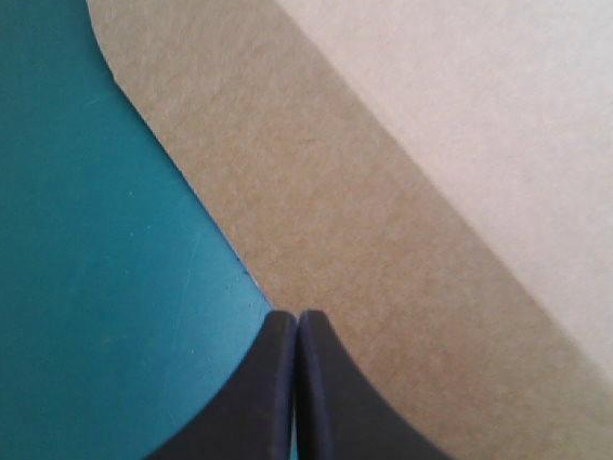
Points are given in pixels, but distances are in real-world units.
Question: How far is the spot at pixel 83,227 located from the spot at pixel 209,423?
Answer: 23.5 cm

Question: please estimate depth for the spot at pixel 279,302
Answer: 26.4 cm

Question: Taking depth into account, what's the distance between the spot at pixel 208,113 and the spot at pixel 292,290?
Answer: 10.5 cm

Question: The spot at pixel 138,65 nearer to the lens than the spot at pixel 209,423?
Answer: no

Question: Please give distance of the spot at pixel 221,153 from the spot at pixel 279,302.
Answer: 8.4 cm

